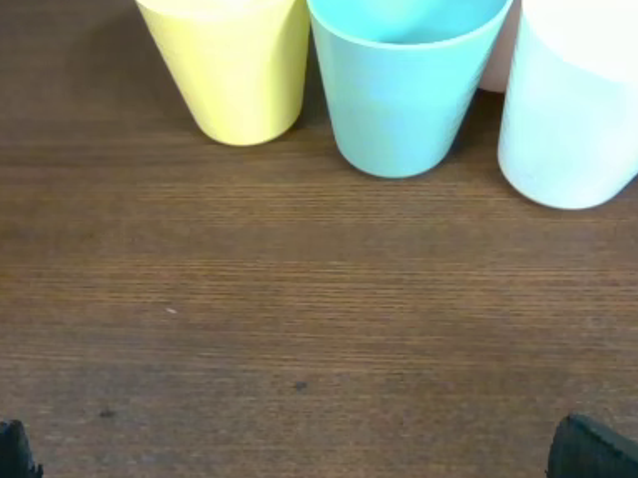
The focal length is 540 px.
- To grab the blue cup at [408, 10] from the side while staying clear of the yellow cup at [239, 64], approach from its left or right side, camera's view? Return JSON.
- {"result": "right"}
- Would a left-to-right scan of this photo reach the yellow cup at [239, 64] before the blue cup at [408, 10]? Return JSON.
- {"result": "yes"}
